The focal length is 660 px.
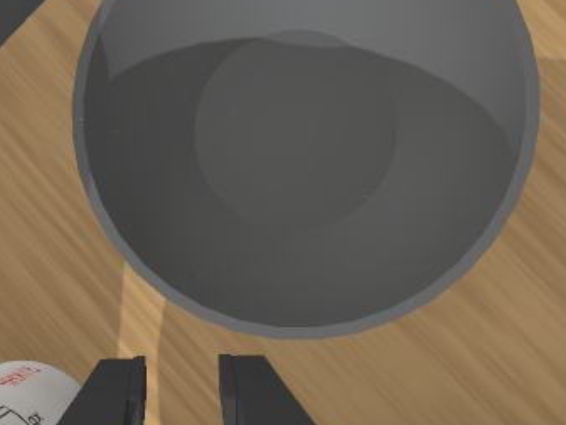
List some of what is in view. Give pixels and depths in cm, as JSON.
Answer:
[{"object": "bowl", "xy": [305, 108], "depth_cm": 19.6}]

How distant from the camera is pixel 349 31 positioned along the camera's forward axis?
19.4cm

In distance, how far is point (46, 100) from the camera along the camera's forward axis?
20.2 centimetres

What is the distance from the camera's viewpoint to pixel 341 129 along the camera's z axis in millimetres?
196

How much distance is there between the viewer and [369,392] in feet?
0.652

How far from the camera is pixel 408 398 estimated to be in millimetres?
198
